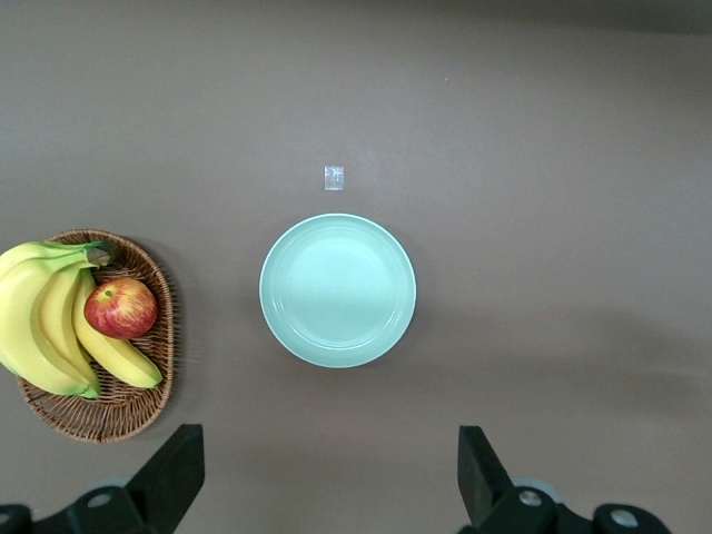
Measured from the camera, the pale mint-green plate at x=337, y=280 is 22.1 inches away.
For the fingers to point right at the pale mint-green plate at x=337, y=280, the wrist-cam view says move up.
